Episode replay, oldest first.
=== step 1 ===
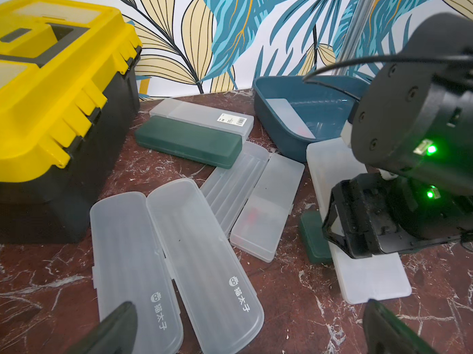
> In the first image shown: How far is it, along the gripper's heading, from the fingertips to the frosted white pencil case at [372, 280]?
3.7 inches
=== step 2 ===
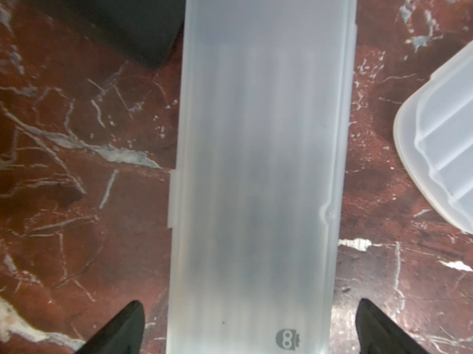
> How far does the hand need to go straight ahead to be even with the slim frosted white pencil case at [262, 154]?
1.5 inches
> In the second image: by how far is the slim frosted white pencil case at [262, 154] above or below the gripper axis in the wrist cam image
2.0 inches up
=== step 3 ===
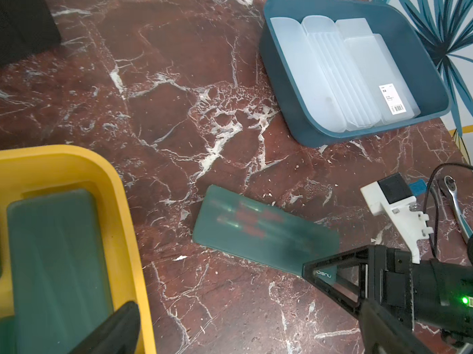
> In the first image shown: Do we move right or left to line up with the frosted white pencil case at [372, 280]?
right
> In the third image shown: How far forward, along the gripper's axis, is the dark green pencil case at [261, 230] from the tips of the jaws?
7.0 inches
